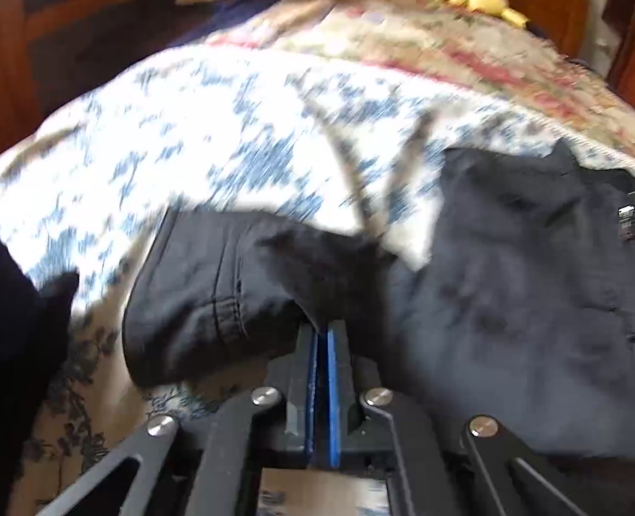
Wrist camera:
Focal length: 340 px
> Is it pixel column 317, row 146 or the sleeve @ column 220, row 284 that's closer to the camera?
I'd say the sleeve @ column 220, row 284.
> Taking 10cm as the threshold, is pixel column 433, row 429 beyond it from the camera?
No.
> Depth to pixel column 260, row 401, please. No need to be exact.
Estimated at 8cm.
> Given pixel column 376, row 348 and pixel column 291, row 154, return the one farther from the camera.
Pixel column 291, row 154 is the farther one.
